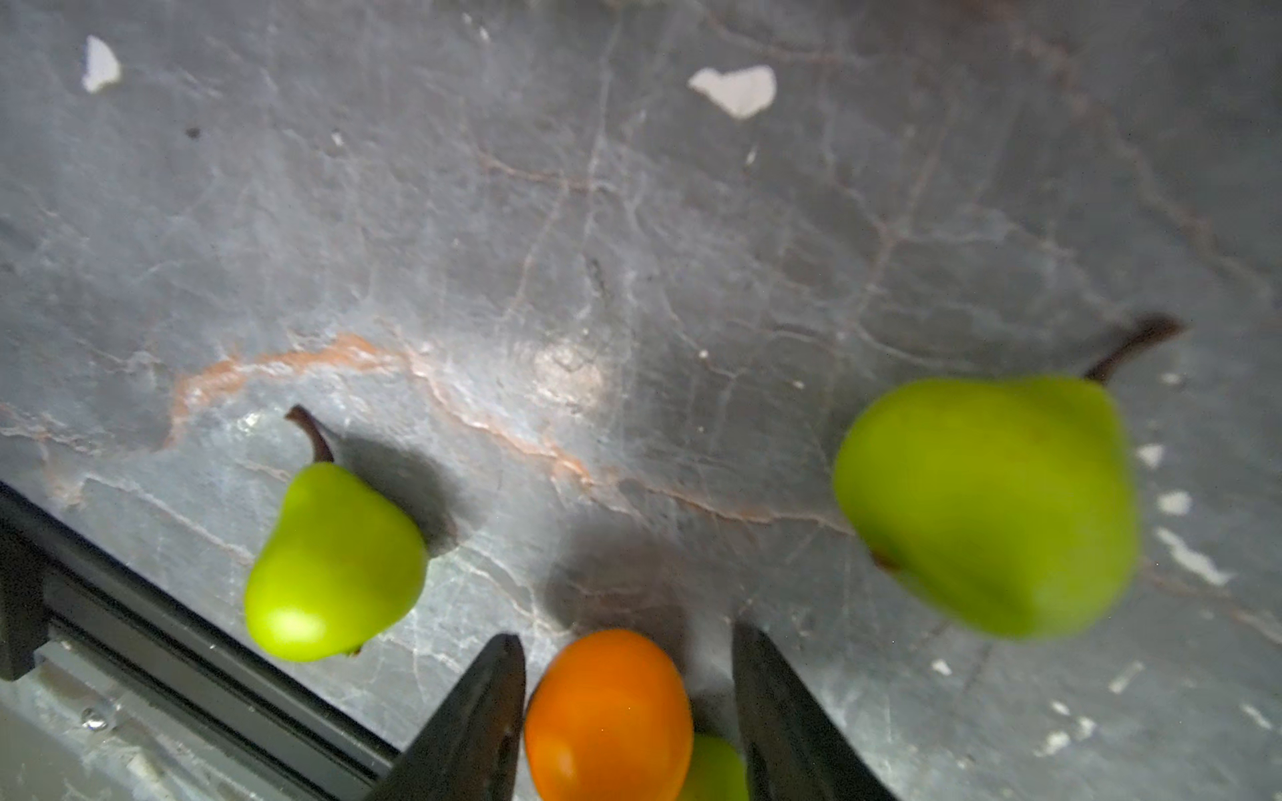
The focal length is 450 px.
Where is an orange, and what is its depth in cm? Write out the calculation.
Location: (607, 715)
Edges: (526, 715), (691, 715)
Apparent size = 691 - 526 = 165 px
Actual size ≈ 3.2 cm
Distance from the camera = focal length × actual size / apparent size = 450 × 3.2 / 165 = 8.7 cm
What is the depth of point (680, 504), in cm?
8.8
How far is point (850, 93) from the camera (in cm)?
6.0
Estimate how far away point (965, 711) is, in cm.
9.0
